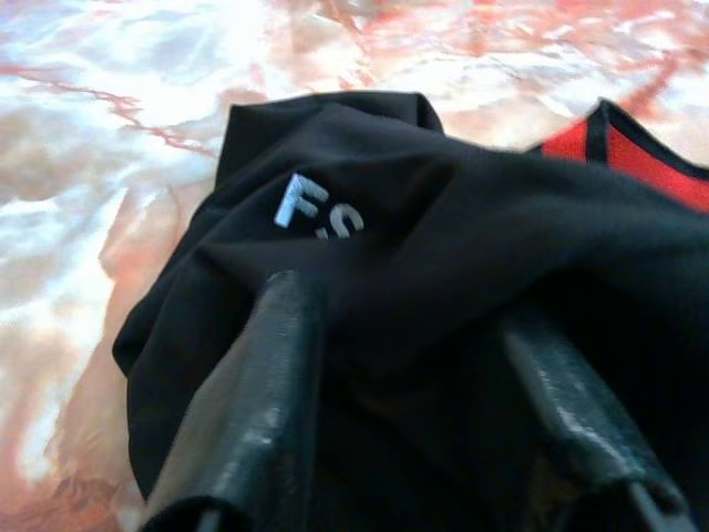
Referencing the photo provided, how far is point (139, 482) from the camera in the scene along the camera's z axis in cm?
13.1

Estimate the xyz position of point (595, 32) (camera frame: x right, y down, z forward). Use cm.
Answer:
(18.9, -18.9, 36.2)

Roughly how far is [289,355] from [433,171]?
0.065 meters

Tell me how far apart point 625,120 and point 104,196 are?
0.242m

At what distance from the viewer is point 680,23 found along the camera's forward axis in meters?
0.372

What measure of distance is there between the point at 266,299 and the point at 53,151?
0.249 m

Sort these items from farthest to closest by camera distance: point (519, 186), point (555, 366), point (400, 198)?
point (400, 198) > point (519, 186) > point (555, 366)

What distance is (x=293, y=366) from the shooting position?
0.207 feet

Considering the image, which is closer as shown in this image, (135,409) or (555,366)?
(555,366)

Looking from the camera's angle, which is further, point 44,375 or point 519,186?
point 44,375

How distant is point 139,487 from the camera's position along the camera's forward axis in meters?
0.134

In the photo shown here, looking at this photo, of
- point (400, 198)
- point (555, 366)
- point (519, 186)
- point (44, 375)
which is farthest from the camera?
point (44, 375)

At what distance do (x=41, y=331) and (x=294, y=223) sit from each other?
0.372 feet

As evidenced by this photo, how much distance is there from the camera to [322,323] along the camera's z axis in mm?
82

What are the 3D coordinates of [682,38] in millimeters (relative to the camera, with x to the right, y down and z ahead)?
(254, -180, 355)

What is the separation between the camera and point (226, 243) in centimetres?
14.1

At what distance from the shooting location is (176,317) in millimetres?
133

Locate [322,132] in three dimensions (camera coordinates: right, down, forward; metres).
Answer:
(-0.014, -0.051, 0.172)

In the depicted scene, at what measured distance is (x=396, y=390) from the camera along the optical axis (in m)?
0.092

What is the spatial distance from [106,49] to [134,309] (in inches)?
11.68

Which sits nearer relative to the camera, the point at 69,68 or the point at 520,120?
the point at 520,120

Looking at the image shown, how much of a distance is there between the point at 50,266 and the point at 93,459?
0.098 m

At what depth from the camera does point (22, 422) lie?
149mm
